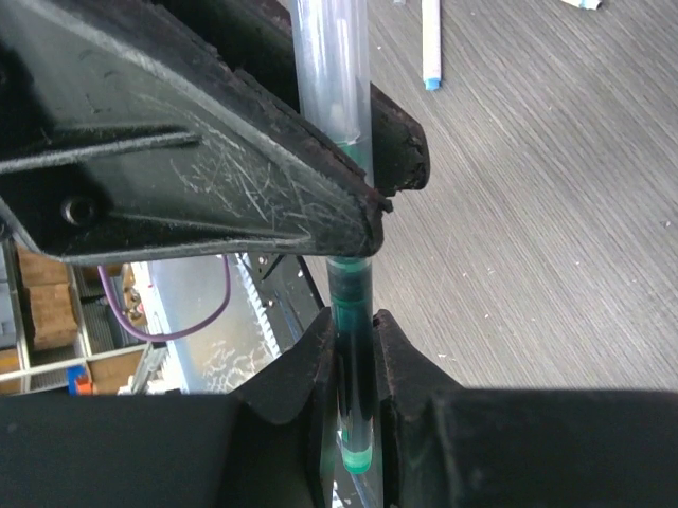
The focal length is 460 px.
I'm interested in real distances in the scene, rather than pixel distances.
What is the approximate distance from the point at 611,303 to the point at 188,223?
0.25m

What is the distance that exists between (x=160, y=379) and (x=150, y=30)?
3.270 ft

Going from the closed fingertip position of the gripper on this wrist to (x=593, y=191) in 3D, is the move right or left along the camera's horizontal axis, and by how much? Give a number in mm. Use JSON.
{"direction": "right", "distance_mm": 144}

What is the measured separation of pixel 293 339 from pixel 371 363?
431 mm

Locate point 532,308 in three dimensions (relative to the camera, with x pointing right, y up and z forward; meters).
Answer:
(0.129, -0.036, 0.297)

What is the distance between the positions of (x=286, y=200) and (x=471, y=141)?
0.905ft

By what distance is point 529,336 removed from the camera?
0.988 feet

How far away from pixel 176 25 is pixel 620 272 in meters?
0.26

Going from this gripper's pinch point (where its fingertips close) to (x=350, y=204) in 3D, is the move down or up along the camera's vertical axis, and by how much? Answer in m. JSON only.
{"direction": "up", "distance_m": 0.028}

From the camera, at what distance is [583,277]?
0.27 meters

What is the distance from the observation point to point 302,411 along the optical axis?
2.66 inches

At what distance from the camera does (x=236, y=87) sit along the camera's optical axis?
0.238 feet

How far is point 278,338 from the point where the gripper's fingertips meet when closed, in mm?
428

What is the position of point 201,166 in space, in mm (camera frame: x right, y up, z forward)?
(-24, 15, 82)

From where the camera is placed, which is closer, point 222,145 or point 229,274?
point 222,145

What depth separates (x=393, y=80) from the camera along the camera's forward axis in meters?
0.38

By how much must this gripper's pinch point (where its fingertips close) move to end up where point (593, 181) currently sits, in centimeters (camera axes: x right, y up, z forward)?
(14.4, 6.2, 11.0)

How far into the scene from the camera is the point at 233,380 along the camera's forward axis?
2.242ft

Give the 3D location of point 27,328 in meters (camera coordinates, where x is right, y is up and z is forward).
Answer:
(-2.303, -0.554, 3.476)

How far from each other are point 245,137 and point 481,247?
0.910ft

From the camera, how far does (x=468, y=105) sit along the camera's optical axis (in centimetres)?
32.2

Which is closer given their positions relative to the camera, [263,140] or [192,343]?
[263,140]

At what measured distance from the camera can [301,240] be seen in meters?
0.08

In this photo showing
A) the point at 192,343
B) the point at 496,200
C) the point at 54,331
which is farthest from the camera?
the point at 54,331

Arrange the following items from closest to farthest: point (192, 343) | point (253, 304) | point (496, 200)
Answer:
point (496, 200), point (253, 304), point (192, 343)

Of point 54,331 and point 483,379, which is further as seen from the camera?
point 54,331

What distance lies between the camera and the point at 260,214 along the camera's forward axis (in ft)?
0.27
